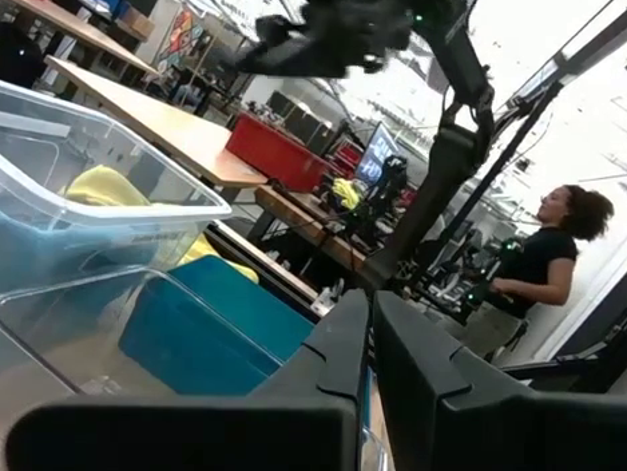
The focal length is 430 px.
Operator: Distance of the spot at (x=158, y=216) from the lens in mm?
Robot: 331
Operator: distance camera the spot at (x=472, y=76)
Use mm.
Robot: 571
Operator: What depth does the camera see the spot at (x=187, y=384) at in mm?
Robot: 397
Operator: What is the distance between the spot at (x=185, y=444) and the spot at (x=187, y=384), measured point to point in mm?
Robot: 395
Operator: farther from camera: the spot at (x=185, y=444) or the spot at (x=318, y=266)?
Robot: spot at (x=318, y=266)
